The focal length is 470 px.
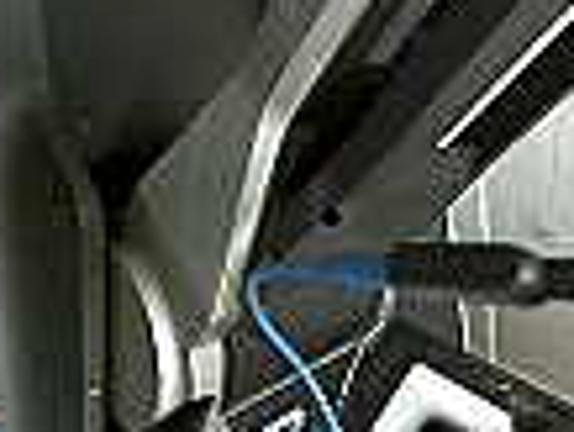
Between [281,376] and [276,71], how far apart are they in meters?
0.17

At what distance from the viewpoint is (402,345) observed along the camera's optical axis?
1.02 metres

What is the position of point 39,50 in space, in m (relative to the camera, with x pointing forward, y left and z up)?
(0.224, 0.118, 0.079)

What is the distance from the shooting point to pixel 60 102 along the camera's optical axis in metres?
0.26

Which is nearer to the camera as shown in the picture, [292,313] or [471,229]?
[292,313]

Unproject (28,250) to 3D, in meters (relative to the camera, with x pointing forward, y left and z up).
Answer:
(0.223, 0.125, -0.017)

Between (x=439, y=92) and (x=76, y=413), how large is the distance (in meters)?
0.23

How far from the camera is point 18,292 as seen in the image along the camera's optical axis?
22.8cm

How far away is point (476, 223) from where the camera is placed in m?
1.36

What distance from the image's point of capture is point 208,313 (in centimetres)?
19.9

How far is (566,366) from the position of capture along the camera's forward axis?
66.35 inches

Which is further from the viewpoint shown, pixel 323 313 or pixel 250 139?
pixel 323 313

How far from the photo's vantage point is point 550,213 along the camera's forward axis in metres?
1.15

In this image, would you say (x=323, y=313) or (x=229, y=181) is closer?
(x=229, y=181)

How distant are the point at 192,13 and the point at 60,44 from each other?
0.10 m

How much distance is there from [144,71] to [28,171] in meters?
0.11

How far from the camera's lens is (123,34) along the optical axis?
28.6cm

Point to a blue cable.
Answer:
[287, 355]
